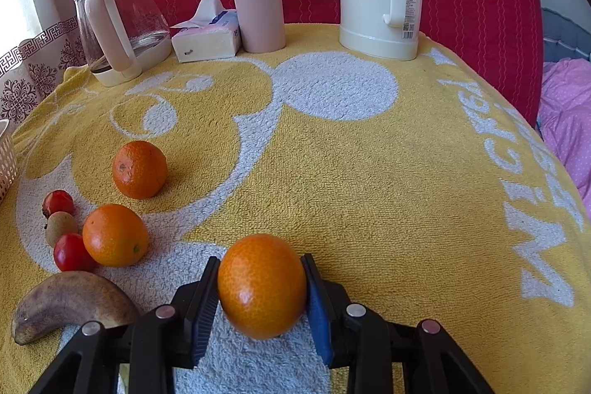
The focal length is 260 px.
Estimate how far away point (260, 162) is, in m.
0.173
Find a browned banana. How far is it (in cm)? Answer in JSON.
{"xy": [70, 307], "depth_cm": 9.5}
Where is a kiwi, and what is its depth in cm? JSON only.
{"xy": [59, 225], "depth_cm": 13.5}
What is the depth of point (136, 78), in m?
0.324
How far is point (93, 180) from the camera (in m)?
0.187
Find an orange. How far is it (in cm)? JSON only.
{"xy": [261, 285], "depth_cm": 8.8}
